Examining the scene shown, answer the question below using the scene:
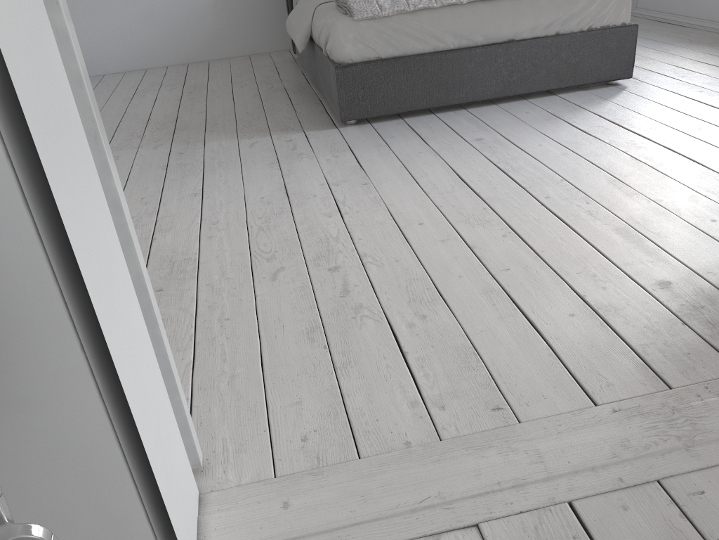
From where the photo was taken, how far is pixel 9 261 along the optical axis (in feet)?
2.33

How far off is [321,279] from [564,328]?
73 centimetres

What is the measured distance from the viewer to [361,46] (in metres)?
3.08

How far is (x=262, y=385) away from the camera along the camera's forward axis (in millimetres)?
1488

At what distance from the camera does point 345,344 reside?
1.60 m

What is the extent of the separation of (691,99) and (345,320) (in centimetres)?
243

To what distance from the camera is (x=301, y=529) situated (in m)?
1.12

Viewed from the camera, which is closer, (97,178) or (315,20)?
(97,178)

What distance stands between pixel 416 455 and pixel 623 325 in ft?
2.20

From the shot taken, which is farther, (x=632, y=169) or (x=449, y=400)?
(x=632, y=169)

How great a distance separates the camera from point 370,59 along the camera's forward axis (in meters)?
3.12

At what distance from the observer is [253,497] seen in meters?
1.20

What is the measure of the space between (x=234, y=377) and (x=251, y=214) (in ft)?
3.23

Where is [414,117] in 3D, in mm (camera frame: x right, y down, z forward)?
(293, -799, 3306)

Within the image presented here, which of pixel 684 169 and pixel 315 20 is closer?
pixel 684 169

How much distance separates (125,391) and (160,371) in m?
0.24

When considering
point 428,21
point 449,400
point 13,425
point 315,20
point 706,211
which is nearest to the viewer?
point 13,425

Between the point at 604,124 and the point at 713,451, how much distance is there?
205cm

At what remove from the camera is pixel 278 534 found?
1.11 meters

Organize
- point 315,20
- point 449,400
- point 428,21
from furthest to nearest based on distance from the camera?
1. point 315,20
2. point 428,21
3. point 449,400

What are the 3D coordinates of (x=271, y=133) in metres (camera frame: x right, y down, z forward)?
(-0.46, -0.70, 3.27)

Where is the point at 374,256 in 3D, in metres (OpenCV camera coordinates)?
(0.05, -0.03, 2.00)

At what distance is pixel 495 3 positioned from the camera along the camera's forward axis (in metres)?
3.12
